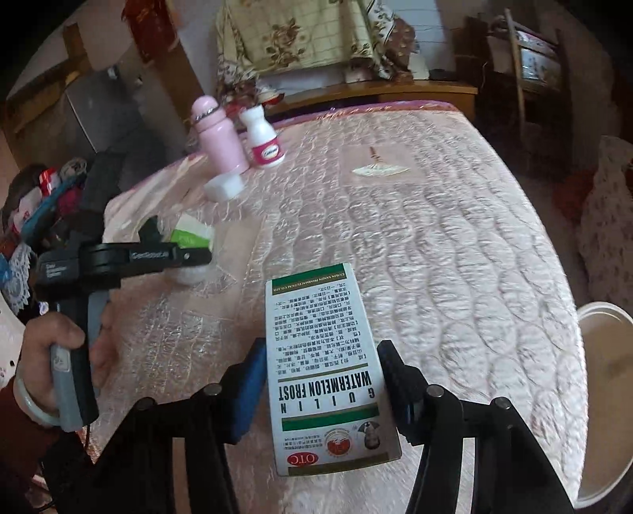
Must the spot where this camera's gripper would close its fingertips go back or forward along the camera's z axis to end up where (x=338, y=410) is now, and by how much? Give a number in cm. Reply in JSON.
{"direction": "back", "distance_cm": 4.4}

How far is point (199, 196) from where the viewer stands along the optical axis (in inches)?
15.71

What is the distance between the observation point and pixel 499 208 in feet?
0.62

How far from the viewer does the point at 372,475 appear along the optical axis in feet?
0.32

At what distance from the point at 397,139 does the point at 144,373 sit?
46.3cm

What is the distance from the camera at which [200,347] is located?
0.598ft

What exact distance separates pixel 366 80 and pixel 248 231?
1503 mm

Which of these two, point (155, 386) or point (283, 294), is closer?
point (283, 294)

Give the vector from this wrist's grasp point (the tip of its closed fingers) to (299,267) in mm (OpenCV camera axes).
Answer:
(-19, -47, 80)

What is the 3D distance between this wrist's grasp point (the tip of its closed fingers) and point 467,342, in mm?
91

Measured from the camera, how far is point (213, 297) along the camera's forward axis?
21.5cm

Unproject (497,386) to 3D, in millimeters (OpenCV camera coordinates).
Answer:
(105, 64, 106)

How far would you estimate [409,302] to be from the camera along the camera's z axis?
0.526 feet

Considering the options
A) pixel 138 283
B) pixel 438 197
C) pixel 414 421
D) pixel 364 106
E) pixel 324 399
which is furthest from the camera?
pixel 364 106

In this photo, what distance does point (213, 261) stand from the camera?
0.25 m

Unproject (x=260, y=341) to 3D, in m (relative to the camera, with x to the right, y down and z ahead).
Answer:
(-0.029, 0.030, 0.110)

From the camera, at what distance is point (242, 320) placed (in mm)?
190

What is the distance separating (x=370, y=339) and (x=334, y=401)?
0.102ft

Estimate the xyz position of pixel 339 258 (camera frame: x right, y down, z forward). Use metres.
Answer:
(0.016, -0.017, 0.203)

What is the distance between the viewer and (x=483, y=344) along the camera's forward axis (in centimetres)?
12.5

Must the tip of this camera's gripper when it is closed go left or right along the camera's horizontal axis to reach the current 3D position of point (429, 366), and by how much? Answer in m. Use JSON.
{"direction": "right", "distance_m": 0.065}

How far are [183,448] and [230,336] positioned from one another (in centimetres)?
10.2

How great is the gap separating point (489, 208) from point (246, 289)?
24.7cm

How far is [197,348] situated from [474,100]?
1479 millimetres

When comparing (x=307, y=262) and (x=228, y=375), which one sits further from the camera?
(x=307, y=262)

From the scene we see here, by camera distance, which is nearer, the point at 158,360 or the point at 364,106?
the point at 158,360

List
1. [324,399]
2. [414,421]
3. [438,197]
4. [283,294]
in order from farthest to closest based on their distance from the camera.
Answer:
[438,197] > [283,294] > [324,399] > [414,421]
